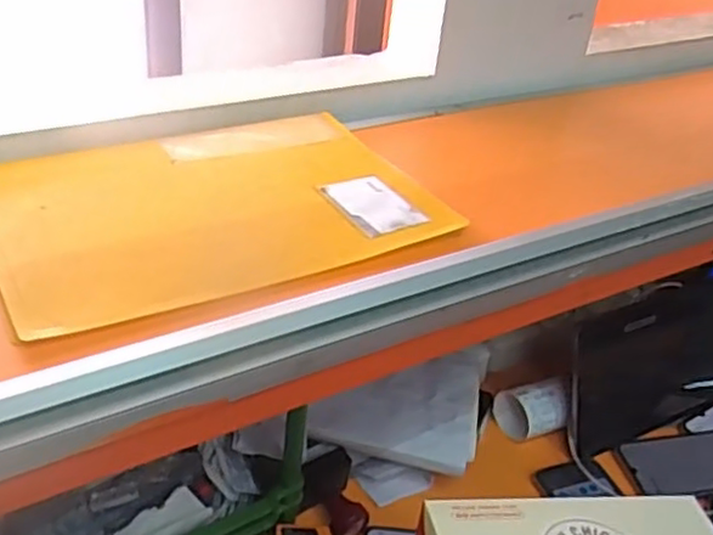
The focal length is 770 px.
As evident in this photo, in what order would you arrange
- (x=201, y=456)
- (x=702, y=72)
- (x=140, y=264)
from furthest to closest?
1. (x=702, y=72)
2. (x=201, y=456)
3. (x=140, y=264)

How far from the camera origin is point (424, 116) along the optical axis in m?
0.836

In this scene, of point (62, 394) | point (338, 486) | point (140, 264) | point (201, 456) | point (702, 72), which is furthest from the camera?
point (702, 72)

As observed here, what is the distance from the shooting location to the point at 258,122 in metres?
0.739

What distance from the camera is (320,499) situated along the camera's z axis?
77.5 cm

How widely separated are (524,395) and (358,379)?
15.04 inches

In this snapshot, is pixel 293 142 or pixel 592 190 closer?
pixel 293 142

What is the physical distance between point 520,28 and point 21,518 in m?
0.713

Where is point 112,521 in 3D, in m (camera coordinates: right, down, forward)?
(-0.217, 0.225, 0.675)

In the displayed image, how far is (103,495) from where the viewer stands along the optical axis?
67.0 cm

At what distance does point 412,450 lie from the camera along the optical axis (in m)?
0.778

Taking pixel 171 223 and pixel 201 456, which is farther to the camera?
pixel 201 456

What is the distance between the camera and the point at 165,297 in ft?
1.684

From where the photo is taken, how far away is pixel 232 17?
242.0cm

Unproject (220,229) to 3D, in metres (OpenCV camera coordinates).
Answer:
(-0.104, -0.029, 0.582)

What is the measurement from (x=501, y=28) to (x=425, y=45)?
9.2cm

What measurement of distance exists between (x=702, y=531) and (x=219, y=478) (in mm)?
407

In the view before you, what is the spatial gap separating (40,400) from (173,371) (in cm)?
7.5

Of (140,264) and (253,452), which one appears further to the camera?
(253,452)

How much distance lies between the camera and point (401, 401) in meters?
0.806

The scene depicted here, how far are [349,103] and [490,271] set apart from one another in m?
0.302

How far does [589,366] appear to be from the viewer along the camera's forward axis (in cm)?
96.8

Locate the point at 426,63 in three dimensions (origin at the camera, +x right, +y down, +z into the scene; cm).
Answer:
(7.6, -22.2, 84.3)
